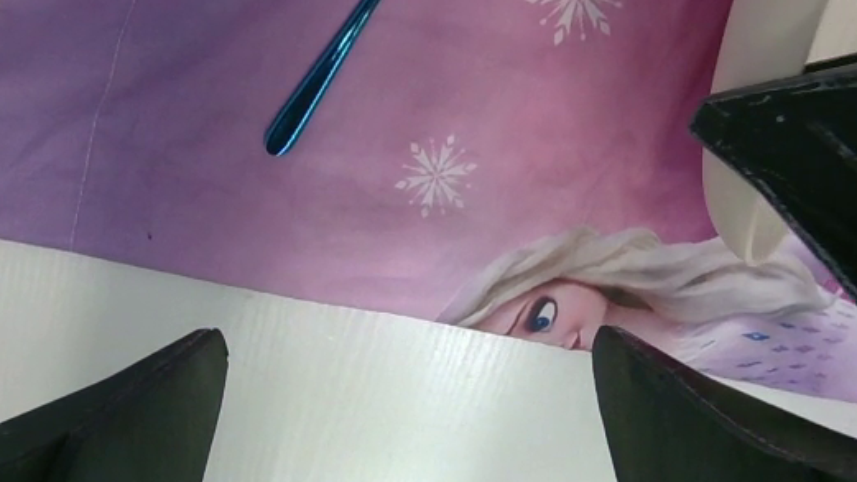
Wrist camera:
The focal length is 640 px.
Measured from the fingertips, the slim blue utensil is 136 mm away.
